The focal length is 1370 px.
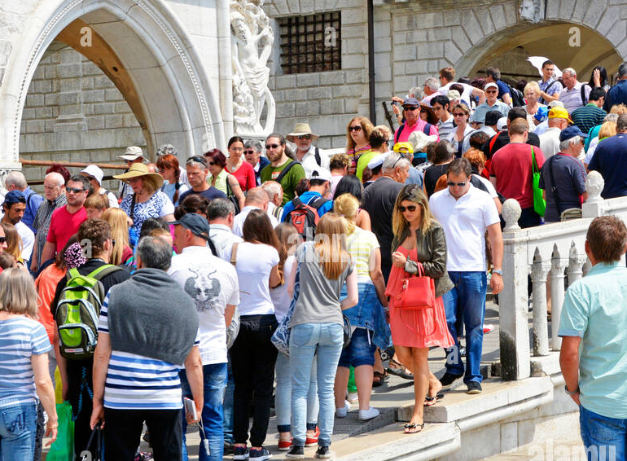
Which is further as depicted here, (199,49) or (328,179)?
(199,49)

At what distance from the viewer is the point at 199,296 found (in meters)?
8.00

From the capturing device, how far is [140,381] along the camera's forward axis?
23.0ft

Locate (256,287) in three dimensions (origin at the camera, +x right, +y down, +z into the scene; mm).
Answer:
(-368, 368, 8912)

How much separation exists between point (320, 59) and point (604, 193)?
1475 centimetres

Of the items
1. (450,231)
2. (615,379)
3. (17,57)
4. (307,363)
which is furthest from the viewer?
(17,57)

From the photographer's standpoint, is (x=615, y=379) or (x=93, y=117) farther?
(x=93, y=117)

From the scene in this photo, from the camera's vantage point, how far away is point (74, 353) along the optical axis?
7574mm

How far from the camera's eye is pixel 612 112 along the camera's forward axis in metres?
13.2

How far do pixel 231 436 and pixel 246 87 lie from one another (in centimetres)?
1003

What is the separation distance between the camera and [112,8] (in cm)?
1729

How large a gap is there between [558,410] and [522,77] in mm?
18518

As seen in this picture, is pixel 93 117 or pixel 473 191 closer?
pixel 473 191

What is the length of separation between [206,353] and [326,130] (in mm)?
18433

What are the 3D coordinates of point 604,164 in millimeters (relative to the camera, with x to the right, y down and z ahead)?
(2574, -587, 12119)

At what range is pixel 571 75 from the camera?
17007 millimetres

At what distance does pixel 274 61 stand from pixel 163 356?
20.4 meters

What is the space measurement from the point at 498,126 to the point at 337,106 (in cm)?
1138

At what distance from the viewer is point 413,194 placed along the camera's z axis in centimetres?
948

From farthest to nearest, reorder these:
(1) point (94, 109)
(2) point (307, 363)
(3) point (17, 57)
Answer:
(1) point (94, 109) → (3) point (17, 57) → (2) point (307, 363)

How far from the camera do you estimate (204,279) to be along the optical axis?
8012mm

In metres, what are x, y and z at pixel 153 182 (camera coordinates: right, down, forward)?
(-1.23, -0.37, 10.58)

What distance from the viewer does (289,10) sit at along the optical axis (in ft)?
87.4
